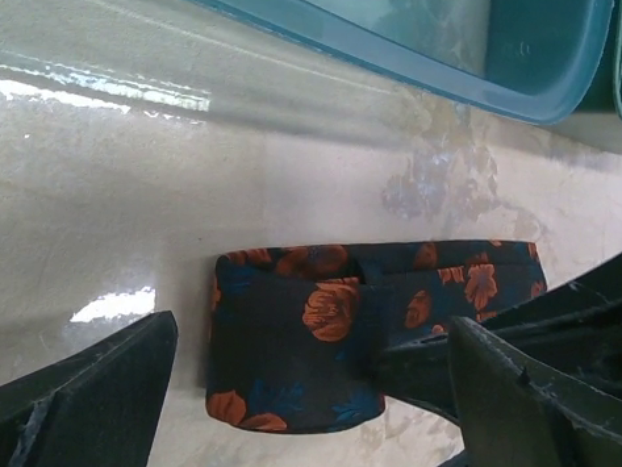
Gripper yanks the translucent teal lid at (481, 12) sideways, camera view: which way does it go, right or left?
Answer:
left
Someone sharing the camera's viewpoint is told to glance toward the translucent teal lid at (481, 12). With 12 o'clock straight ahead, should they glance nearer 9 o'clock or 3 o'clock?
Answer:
3 o'clock
